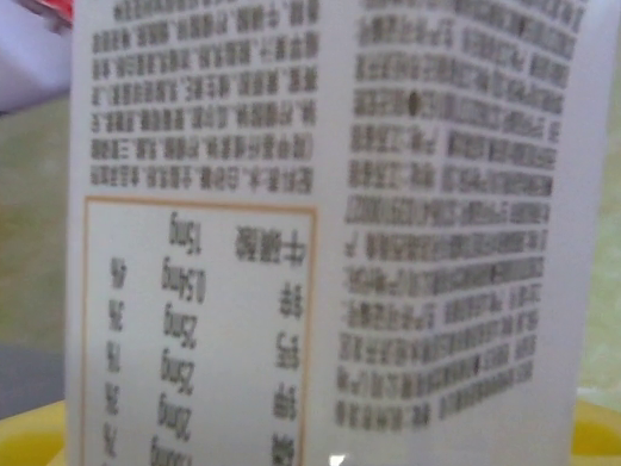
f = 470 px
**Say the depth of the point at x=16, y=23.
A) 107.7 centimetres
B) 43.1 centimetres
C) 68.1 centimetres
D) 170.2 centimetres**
B)

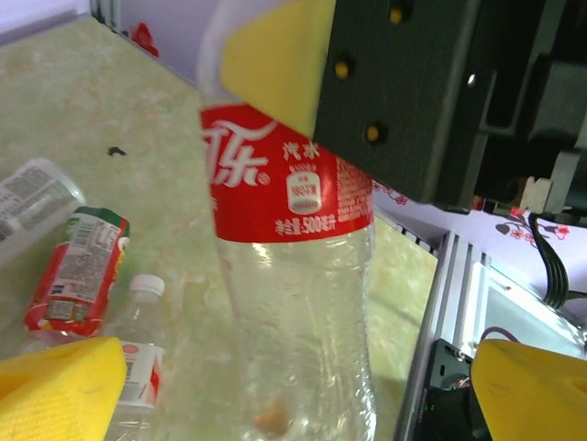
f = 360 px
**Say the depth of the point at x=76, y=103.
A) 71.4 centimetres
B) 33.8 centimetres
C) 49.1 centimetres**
C)

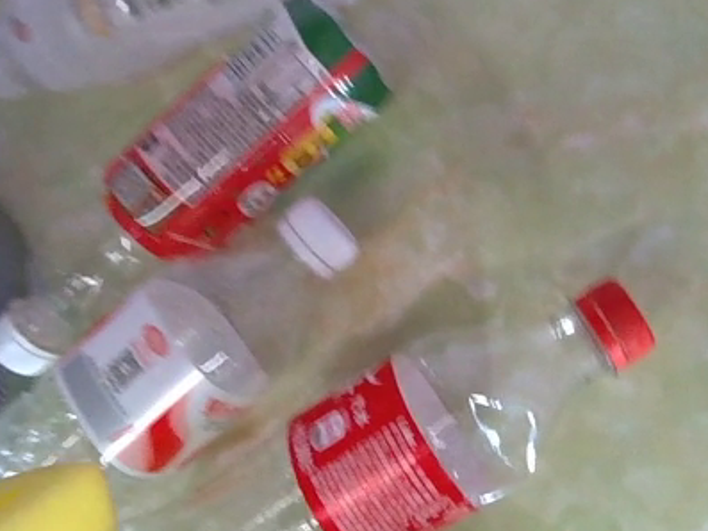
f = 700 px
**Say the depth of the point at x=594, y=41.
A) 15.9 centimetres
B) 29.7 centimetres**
B)

